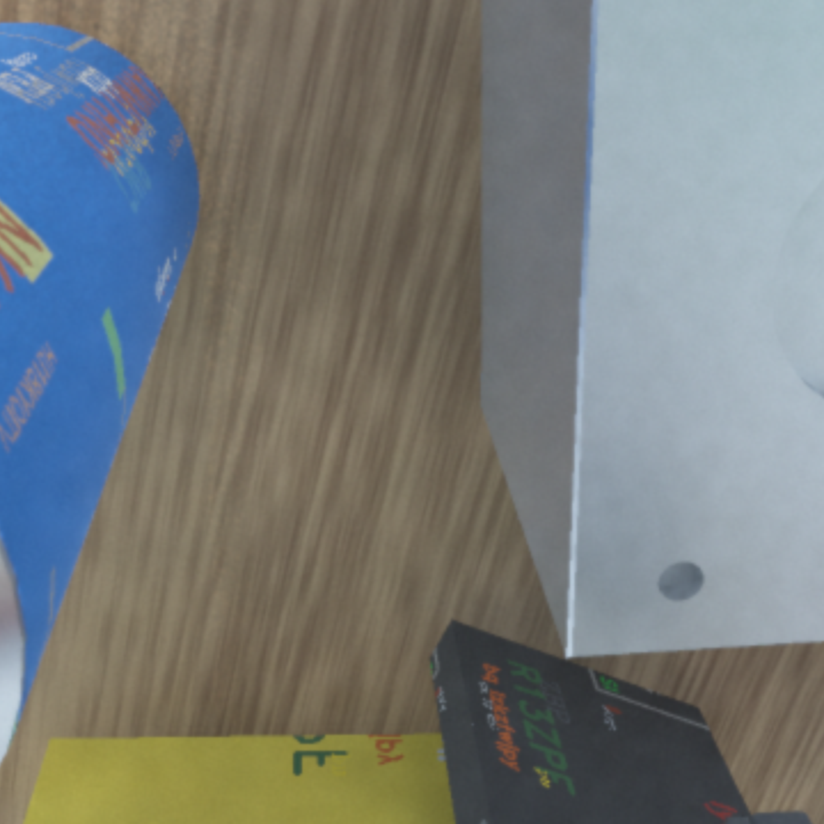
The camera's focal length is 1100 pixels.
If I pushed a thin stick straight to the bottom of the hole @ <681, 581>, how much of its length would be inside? 3 millimeters
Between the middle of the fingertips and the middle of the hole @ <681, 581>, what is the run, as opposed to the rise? 41 millimeters
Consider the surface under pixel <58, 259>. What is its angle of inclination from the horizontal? 90°
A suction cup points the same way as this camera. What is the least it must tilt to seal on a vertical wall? 65°
